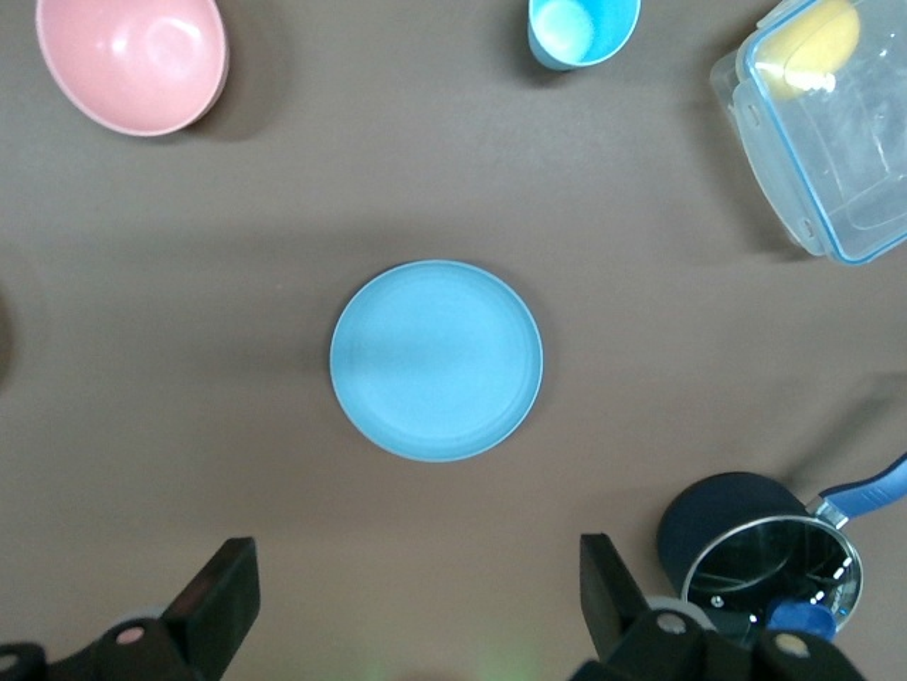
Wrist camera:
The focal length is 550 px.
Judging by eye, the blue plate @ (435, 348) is 0.531 metres from the camera.
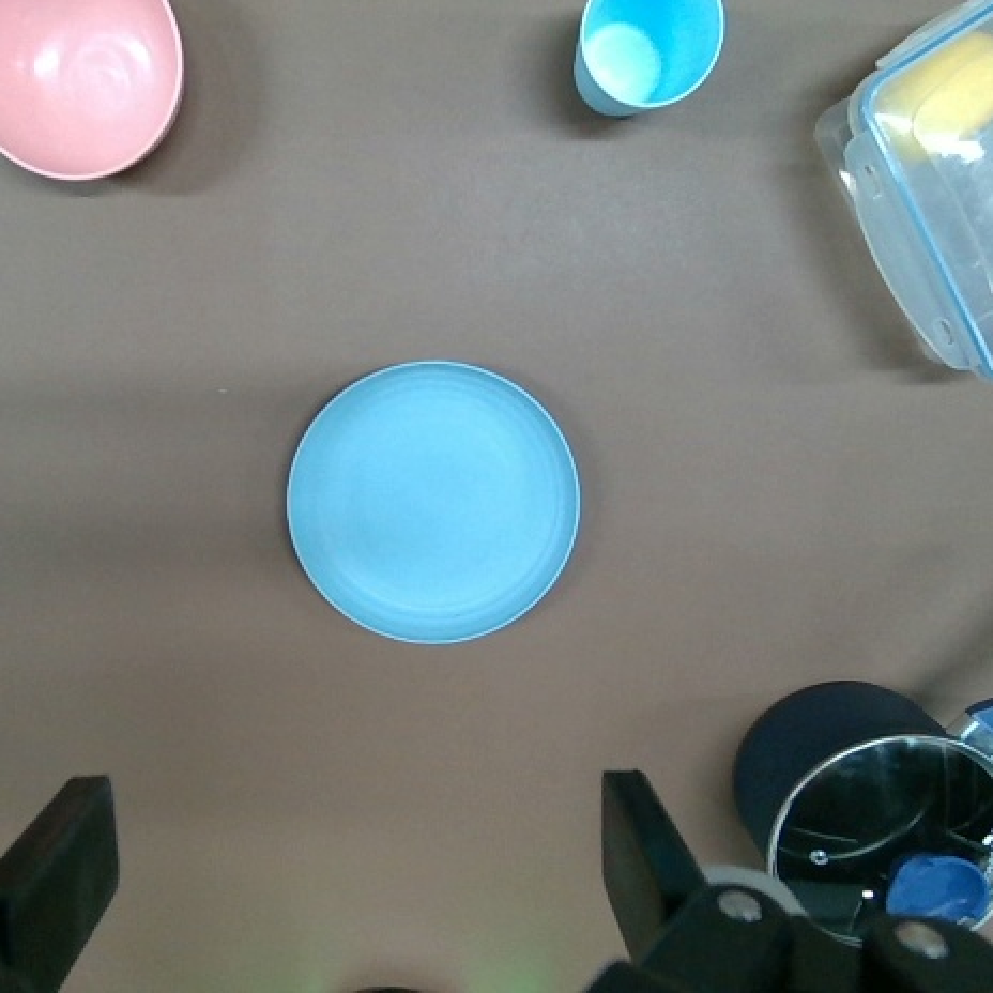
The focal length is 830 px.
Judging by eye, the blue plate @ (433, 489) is 0.583 metres from the camera.
